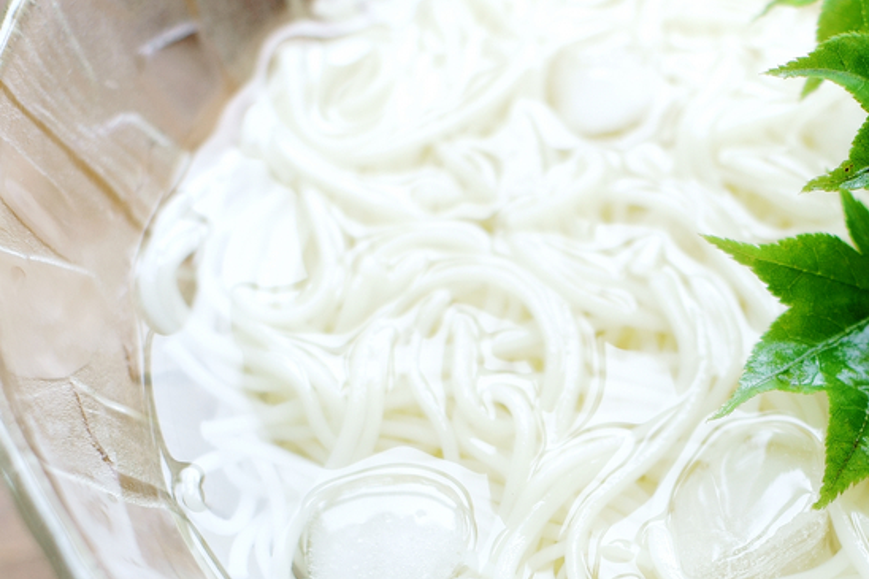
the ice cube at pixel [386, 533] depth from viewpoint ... 38cm.
